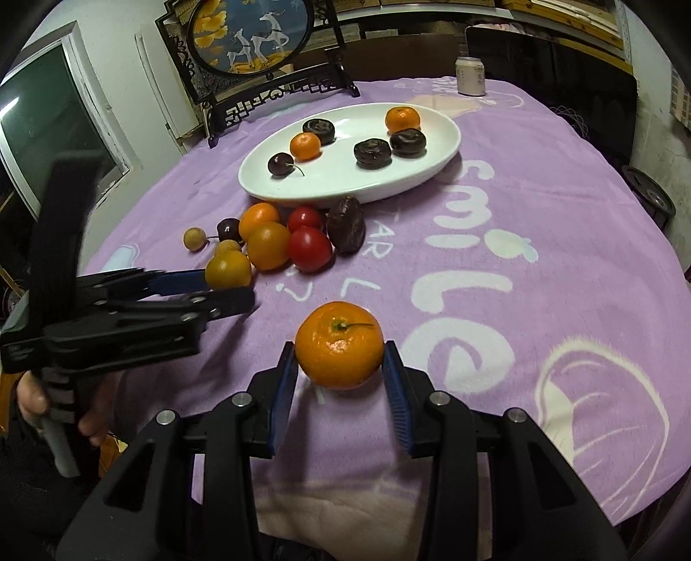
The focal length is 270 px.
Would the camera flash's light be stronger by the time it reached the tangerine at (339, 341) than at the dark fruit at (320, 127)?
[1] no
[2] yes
[2]
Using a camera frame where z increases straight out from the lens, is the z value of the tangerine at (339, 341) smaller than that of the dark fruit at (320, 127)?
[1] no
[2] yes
[2]
